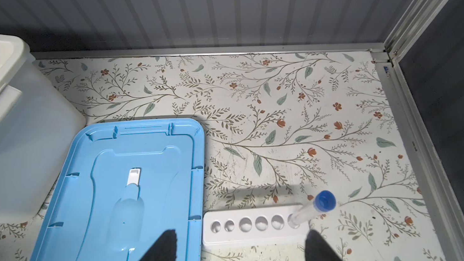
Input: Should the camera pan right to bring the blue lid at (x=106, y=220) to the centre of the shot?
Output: No.
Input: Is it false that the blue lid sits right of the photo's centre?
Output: Yes.
